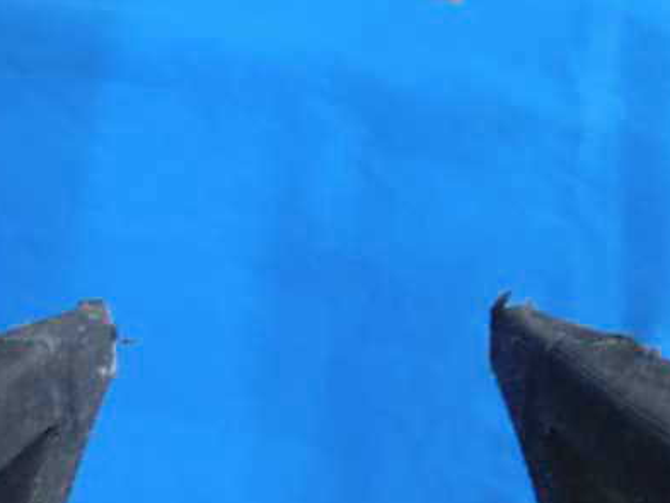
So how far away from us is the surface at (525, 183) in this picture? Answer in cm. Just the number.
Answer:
37
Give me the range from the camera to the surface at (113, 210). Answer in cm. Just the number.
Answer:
34
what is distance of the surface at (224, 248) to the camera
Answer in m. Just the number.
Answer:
0.34
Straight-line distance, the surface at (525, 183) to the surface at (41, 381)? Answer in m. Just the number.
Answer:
0.26
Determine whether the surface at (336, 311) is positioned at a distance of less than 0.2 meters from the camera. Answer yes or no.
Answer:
No
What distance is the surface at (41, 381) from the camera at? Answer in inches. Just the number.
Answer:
5
